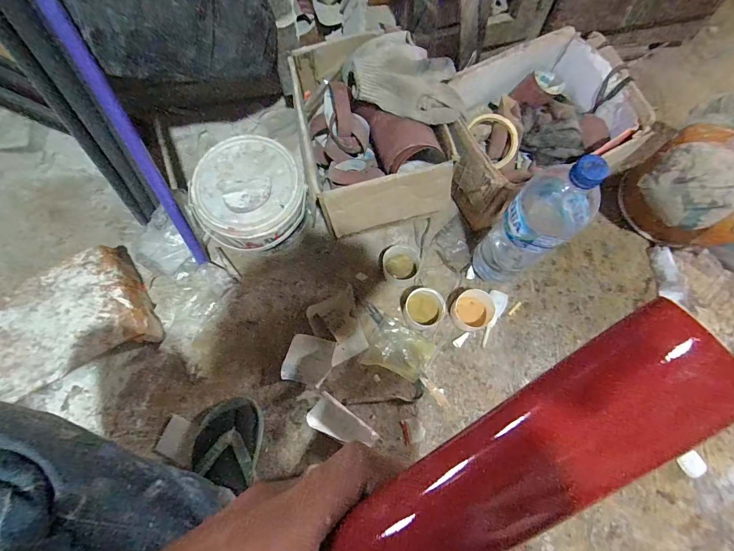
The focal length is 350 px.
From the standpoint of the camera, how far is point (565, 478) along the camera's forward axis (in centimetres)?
10.0

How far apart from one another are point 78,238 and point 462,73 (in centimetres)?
78.9

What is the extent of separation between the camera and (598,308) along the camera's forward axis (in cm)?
64.9

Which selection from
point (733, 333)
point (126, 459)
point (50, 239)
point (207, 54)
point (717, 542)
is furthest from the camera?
point (50, 239)

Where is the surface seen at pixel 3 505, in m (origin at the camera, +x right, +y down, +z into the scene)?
(-0.243, 0.153, 0.235)

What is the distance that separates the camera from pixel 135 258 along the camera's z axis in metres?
0.645

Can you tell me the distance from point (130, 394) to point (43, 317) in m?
0.182

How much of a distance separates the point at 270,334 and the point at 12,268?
1.631 feet

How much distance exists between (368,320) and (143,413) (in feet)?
1.375

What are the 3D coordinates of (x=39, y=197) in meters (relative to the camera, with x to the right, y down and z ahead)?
(-0.669, -0.158, 0.719)

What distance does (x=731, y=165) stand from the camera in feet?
1.667

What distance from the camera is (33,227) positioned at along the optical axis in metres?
0.695

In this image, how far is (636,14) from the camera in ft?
2.286

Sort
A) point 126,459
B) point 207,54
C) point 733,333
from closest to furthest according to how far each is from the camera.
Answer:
point 126,459, point 207,54, point 733,333

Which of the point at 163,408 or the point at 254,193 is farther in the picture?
the point at 163,408

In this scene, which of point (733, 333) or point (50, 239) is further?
point (50, 239)

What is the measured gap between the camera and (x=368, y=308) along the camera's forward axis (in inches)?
25.18

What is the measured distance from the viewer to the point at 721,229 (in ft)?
1.714

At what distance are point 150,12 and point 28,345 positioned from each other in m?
0.508

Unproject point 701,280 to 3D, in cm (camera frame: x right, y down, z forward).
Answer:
(61.7, 1.0, 64.8)

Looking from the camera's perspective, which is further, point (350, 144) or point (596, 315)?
point (596, 315)

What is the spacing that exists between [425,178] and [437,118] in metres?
0.098

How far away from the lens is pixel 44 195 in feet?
2.369
